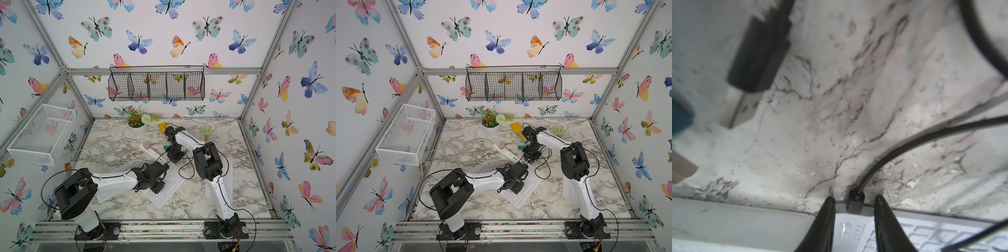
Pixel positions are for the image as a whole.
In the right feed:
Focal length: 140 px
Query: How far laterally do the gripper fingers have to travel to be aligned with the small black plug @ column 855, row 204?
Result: It's 0.002 metres right.
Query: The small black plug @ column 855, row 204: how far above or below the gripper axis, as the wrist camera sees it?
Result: Moving 0.005 metres up aligns it.
